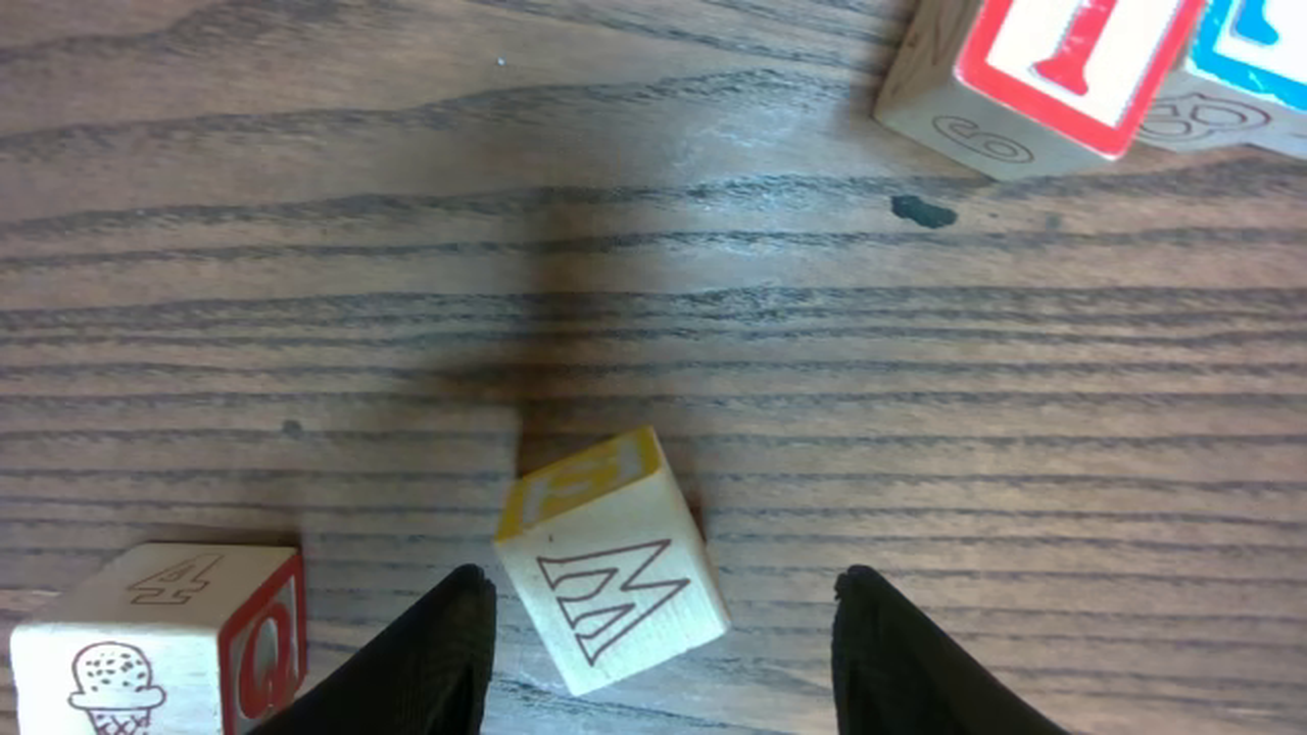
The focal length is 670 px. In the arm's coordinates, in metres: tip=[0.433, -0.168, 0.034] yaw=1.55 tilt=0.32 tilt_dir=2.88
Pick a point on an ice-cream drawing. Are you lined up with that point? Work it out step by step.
Ice-cream drawing: at (115, 695)
Spot straight below the gripper: (644, 574)
Gap right in the image ≈ -0.083 m
Gap up in the image ≈ -0.019 m
Image right, in the arm's axes = (cos(yaw), sin(yaw)) = (cos(1.55), sin(1.55)) = (0.021, 1.000)
Image up, in the arm's axes = (-sin(yaw), cos(yaw)) = (-1.000, 0.021)
Move = gap right × image right + gap up × image up = -0.083 × (0.021, 1.000) + (-0.019) × (-1.000, 0.021) = (0.017, -0.083) m
Goal = tip + move = (0.433, -0.168) + (0.017, -0.083) = (0.450, -0.251) m
Distance to move = √(0.017² + (-0.083)²) = 0.085 m
Lined up (within 0.02 m)? 0.085 ≥ 0.02, so no
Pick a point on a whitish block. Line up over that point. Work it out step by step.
Whitish block: at (597, 542)
Spot straight below the gripper: (644, 574)
Gap right in the image ≈ -0.007 m
Gap up in the image ≈ 0.006 m
Image right, in the arm's axes = (cos(yaw), sin(yaw)) = (cos(1.55), sin(1.55)) = (0.021, 1.000)
Image up, in the arm's axes = (-sin(yaw), cos(yaw)) = (-1.000, 0.021)
Move = gap right × image right + gap up × image up = -0.007 × (0.021, 1.000) + 0.006 × (-1.000, 0.021) = (-0.006, -0.007) m
Goal = tip + move = (0.433, -0.168) + (-0.006, -0.007) = (0.427, -0.175) m
Distance to move = √((-0.006)² + (-0.007)²) = 0.009 m
Lined up before moving (within 0.02 m)? 0.009 < 0.02, so yes
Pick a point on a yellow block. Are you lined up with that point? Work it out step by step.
Yellow block: at (623, 460)
Spot straight below the gripper: (644, 574)
Gap right in the image ≈ -0.003 m
Gap up in the image ≈ 0.015 m
Image right, in the arm's axes = (cos(yaw), sin(yaw)) = (cos(1.55), sin(1.55)) = (0.021, 1.000)
Image up, in the arm's axes = (-sin(yaw), cos(yaw)) = (-1.000, 0.021)
Move = gap right × image right + gap up × image up = -0.003 × (0.021, 1.000) + 0.015 × (-1.000, 0.021) = (-0.015, -0.003) m
Goal = tip + move = (0.433, -0.168) + (-0.015, -0.003) = (0.418, -0.171) m
Distance to move = √((-0.015)² + (-0.003)²) = 0.015 m
Lined up (within 0.02 m)? 0.015 < 0.02, so yes
